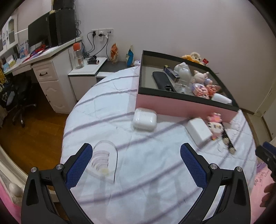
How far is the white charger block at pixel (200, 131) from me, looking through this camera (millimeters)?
175 millimeters
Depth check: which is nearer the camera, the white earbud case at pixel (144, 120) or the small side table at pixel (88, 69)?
the white earbud case
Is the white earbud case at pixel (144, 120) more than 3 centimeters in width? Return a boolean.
true
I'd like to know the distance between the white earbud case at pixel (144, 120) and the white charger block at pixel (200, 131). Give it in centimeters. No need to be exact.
11 centimeters
